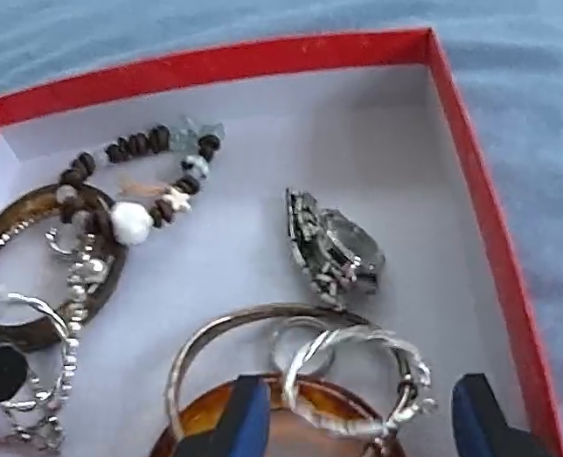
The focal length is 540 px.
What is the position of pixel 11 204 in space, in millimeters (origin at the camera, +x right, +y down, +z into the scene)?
(-118, -11, 214)

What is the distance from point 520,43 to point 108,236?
0.682 feet

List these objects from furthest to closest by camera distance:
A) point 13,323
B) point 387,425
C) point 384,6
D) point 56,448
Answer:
point 384,6 → point 13,323 → point 56,448 → point 387,425

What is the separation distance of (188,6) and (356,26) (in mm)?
112

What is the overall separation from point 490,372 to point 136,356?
0.112 meters

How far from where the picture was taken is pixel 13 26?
34.1 centimetres

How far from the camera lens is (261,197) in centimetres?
20.4

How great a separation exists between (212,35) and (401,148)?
0.437ft

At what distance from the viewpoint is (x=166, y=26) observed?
0.295m

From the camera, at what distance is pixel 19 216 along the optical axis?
8.40 inches

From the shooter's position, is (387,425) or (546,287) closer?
(387,425)

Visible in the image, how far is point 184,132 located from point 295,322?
0.345 ft

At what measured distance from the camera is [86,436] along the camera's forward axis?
15.7cm

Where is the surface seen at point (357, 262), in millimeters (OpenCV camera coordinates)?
(24, 11, 167)

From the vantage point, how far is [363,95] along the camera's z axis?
21.7cm

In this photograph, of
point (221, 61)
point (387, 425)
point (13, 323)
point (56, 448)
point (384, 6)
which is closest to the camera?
point (387, 425)

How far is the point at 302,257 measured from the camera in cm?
17.9

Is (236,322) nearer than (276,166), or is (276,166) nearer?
(236,322)

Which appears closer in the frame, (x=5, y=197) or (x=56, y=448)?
(x=56, y=448)

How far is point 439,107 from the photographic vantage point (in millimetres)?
190

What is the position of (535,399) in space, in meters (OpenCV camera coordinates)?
(0.059, 0.041, 0.112)

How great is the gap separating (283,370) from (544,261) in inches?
3.61

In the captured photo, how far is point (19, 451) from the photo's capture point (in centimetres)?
15.6
